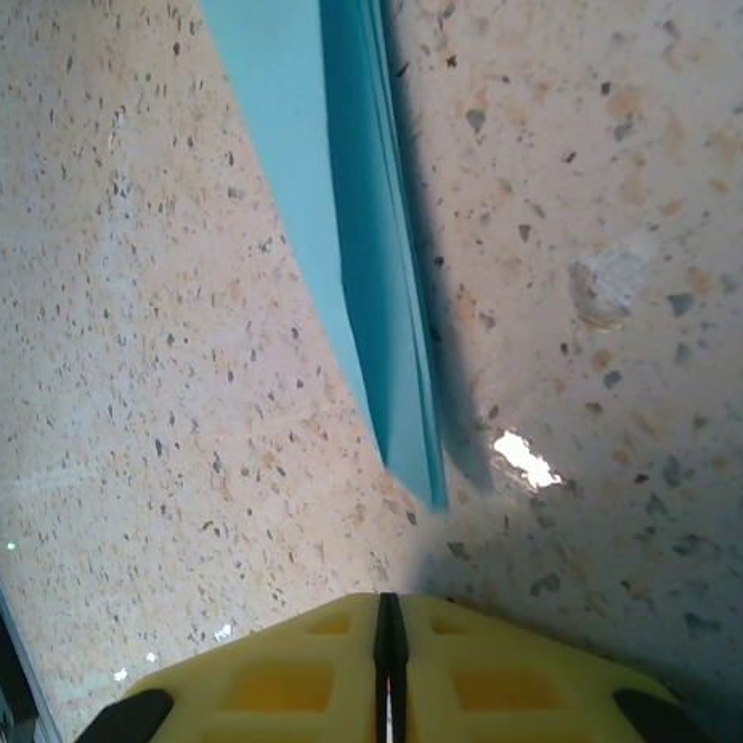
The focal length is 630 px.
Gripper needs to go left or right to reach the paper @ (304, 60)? left
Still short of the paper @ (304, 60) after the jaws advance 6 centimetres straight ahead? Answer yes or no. no
